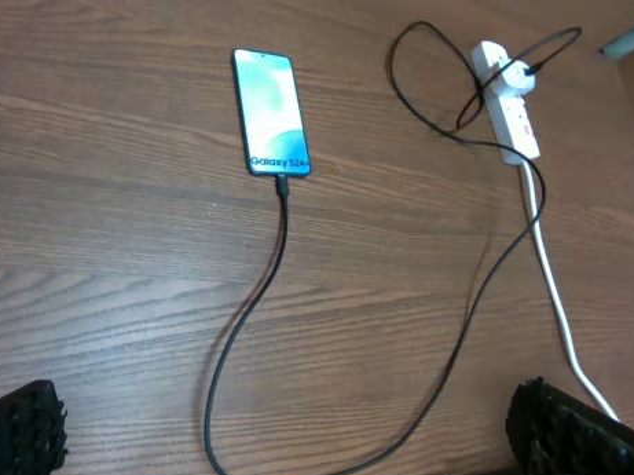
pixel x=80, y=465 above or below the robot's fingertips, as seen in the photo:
below
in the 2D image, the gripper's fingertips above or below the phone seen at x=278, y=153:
below
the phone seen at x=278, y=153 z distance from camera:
49.0 centimeters
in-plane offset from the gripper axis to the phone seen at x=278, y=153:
right: 0.1 centimeters and down: 5.0 centimeters
